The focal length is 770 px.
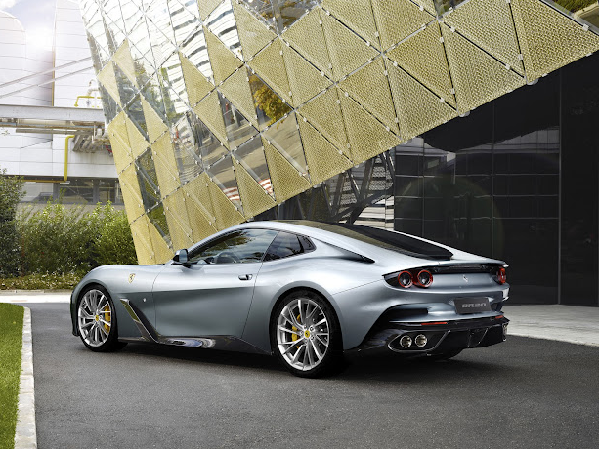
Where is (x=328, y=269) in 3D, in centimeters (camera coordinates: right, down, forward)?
(24, 38, 636)

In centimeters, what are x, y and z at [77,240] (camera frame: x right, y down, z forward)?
(-818, 59, 2826)

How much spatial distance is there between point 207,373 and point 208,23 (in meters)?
11.4

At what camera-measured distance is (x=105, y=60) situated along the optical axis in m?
23.9

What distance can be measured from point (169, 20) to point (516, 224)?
9.53 m

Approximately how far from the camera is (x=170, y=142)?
1956 centimetres

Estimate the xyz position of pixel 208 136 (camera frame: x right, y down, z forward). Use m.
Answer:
(-2.06, -2.00, 17.36)

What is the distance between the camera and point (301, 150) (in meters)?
14.1

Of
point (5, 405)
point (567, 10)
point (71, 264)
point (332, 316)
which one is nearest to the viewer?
point (5, 405)

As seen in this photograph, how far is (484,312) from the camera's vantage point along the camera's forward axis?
645 cm

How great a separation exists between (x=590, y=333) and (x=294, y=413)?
664cm

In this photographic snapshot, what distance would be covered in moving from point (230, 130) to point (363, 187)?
3239mm

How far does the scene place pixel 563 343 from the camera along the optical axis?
30.8ft

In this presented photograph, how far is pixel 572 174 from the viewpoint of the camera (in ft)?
53.4

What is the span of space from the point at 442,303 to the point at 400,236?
4.00 feet

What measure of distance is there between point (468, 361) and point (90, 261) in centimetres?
2325

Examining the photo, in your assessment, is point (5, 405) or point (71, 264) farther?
point (71, 264)

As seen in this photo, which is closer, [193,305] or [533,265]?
[193,305]

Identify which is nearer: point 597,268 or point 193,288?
point 193,288

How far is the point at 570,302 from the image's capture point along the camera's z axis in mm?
16376

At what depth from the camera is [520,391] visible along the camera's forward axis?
235 inches

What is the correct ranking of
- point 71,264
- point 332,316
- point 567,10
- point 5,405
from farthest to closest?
point 71,264
point 567,10
point 332,316
point 5,405

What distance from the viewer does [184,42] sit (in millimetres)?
17944
